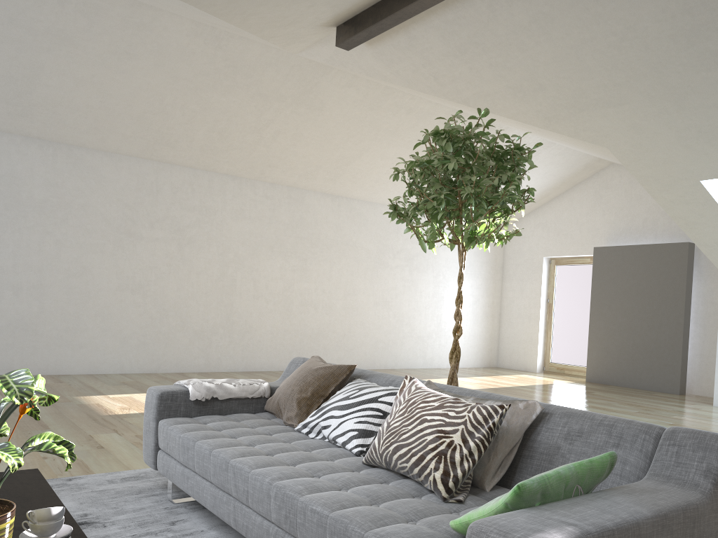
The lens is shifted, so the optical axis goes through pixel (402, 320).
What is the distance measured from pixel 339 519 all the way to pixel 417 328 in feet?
30.4

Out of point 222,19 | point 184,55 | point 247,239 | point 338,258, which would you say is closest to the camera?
point 222,19

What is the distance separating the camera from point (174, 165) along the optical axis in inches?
324

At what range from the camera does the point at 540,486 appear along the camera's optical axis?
1499mm

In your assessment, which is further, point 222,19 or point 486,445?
point 222,19

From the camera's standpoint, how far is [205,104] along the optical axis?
720 centimetres

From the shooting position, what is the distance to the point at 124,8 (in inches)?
225

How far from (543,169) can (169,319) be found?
20.5 feet

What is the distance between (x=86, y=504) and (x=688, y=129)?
5537 mm

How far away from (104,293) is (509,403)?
695 centimetres

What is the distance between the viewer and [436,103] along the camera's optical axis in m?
7.97

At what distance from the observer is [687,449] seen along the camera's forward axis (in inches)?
70.5

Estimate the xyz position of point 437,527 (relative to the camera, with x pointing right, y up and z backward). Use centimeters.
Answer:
(10, -57, -170)

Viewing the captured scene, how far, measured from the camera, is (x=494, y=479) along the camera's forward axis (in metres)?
2.08

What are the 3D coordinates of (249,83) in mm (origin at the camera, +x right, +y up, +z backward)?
(-1710, 2666, -6997)

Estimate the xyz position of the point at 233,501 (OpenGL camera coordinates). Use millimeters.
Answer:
(-630, -674, -2321)

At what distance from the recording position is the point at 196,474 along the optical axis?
2627 millimetres

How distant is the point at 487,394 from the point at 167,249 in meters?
6.82

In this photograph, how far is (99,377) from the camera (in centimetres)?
743

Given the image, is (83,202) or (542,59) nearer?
(542,59)

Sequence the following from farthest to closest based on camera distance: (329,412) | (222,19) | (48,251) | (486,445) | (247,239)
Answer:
(247,239) → (48,251) → (222,19) → (329,412) → (486,445)

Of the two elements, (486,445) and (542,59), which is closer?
(486,445)

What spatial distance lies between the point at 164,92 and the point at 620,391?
7.22 m
